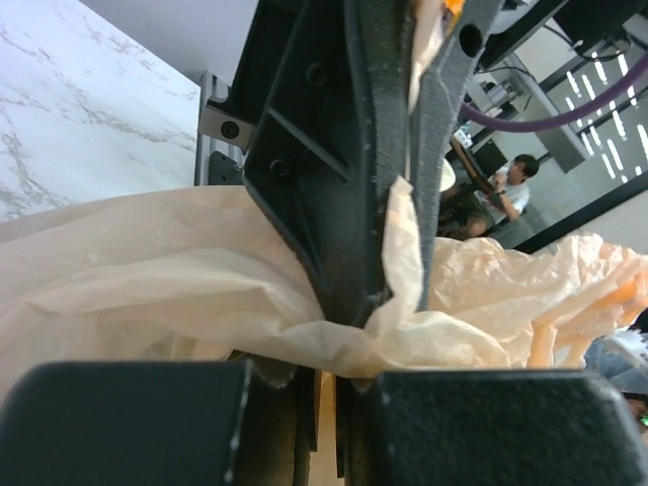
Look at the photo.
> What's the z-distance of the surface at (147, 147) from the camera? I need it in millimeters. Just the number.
429
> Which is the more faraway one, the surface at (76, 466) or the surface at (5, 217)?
surface at (5, 217)
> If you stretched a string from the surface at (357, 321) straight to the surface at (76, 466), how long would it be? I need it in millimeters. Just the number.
46
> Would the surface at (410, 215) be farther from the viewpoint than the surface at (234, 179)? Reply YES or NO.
NO
